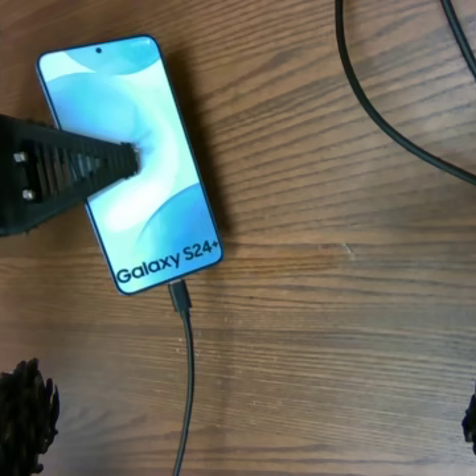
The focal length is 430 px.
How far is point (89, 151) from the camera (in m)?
0.250
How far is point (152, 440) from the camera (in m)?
0.406
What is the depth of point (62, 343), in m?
0.435
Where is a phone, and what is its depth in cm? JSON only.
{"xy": [105, 78], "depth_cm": 26.3}
